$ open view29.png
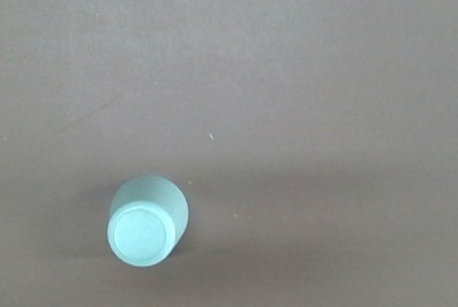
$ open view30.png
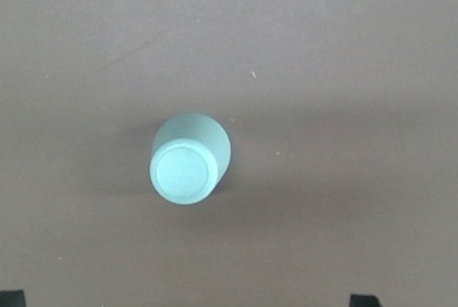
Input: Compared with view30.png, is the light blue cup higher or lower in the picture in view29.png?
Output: lower
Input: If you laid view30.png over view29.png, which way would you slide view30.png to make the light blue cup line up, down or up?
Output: down
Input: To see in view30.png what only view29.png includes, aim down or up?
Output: up
